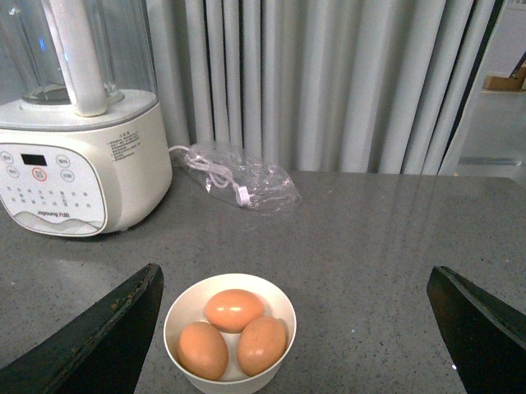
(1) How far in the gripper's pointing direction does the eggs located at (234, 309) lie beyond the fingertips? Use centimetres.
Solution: Roughly 14.6 cm.
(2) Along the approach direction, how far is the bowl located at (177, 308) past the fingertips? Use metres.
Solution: About 0.142 m.
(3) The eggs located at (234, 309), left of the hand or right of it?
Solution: Looks like left.
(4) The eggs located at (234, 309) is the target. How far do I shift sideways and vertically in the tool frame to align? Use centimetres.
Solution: To center the eggs located at (234, 309) on the tool axis, the gripper moves 3.6 cm to the left and 17.9 cm down.
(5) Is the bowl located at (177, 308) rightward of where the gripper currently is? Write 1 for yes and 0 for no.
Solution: 0
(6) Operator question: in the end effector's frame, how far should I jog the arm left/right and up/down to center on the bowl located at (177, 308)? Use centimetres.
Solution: Shift 9.1 cm to the left and 17.4 cm down.
